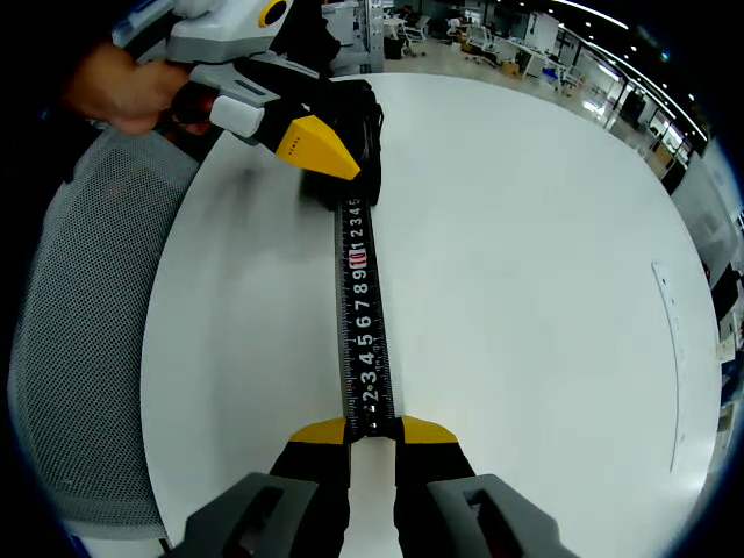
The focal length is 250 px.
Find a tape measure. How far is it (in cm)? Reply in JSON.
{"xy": [365, 365], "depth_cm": 11.4}
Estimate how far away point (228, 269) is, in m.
0.172
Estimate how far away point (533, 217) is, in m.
0.177
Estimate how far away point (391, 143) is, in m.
0.214
